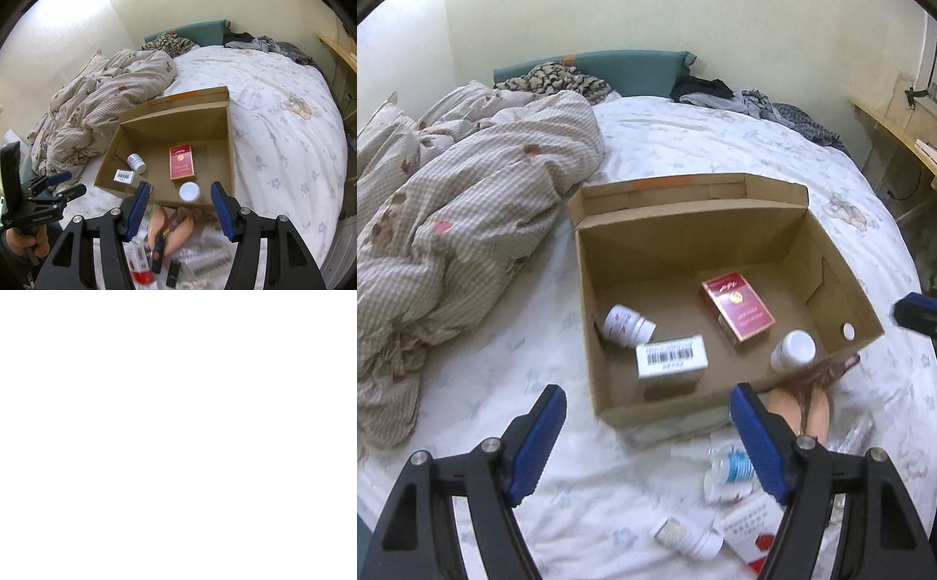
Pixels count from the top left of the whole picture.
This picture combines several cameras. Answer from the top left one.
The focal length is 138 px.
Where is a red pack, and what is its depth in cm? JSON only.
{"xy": [181, 162], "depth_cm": 30.4}
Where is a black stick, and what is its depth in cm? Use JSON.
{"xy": [158, 254], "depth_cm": 17.8}
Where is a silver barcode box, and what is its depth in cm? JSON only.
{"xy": [124, 176], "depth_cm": 26.9}
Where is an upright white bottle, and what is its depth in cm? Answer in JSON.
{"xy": [190, 192], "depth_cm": 23.4}
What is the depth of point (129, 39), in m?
1.253
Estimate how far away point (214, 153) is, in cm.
31.4
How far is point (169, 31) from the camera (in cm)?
86.9
